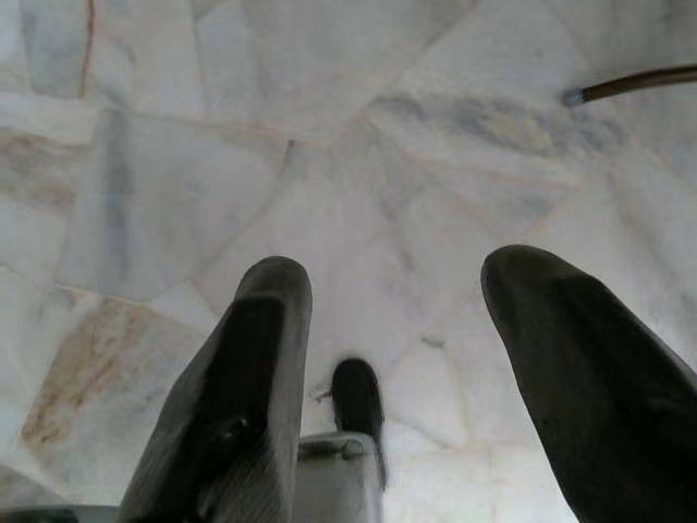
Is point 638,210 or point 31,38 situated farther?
point 31,38

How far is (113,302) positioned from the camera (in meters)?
0.70

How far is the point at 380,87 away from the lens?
69.7 centimetres

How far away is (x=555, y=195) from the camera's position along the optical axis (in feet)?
2.13

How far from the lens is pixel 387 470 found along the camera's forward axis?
2.077ft

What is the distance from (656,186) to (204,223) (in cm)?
68.2

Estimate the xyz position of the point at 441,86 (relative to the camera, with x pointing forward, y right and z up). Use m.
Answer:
(0.686, 0.145, 0.269)

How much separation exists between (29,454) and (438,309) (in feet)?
2.19

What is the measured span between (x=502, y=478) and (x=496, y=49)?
64.0 centimetres

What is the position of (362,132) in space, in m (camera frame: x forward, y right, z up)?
(0.690, 0.021, 0.198)

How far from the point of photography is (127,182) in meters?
0.72

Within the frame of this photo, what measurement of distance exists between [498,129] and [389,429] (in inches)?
18.82

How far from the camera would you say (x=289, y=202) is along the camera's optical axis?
68.8 centimetres

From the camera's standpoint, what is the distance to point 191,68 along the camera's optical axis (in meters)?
0.75

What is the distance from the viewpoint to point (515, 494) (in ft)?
2.01

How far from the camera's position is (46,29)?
0.81 m

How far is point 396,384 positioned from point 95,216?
55.5 cm

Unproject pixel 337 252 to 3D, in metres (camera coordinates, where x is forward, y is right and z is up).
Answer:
(0.672, -0.018, 0.009)

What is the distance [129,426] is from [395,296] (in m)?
0.45
